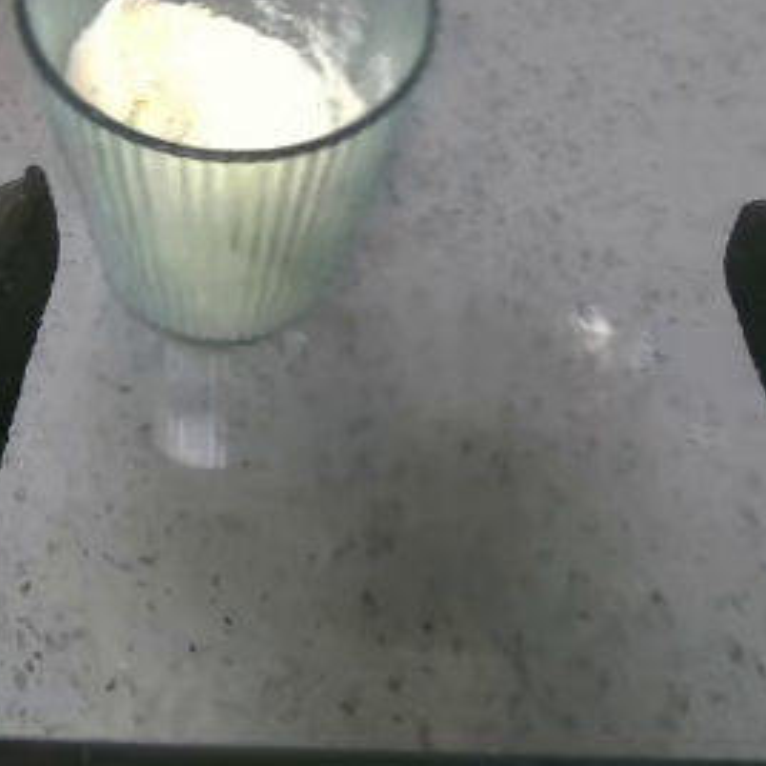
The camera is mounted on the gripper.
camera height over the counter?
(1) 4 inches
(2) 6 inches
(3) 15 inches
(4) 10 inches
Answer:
(4) 10 inches
